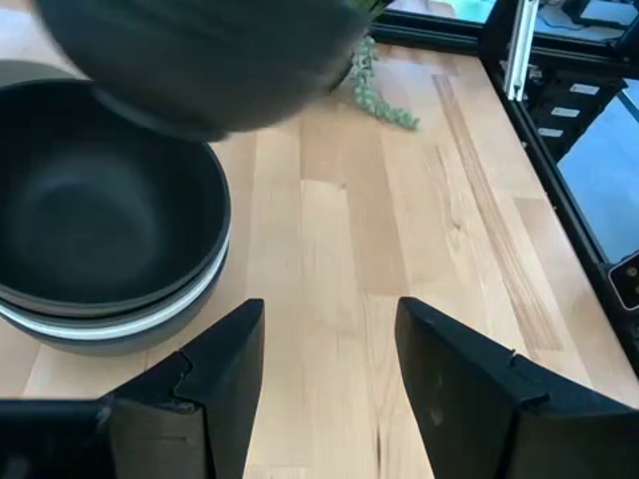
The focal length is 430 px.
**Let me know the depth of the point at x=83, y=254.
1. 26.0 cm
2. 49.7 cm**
1

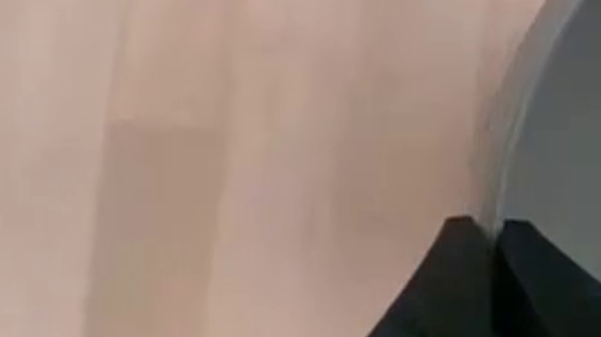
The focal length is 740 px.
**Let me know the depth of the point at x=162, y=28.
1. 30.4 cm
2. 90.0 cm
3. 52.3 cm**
1

